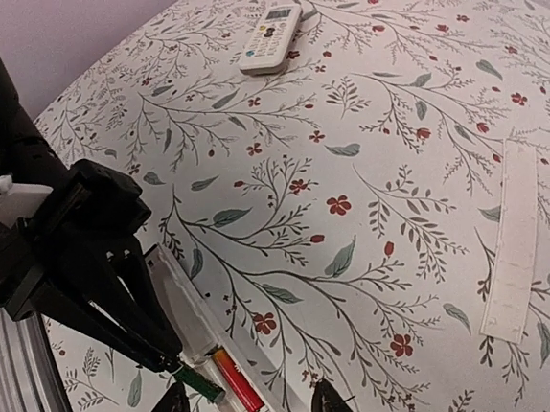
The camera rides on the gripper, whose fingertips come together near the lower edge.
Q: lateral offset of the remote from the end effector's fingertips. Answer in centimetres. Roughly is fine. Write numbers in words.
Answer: two centimetres to the right
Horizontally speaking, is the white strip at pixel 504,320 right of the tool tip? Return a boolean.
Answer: true
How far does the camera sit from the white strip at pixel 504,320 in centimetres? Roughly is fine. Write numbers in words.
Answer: fifteen centimetres
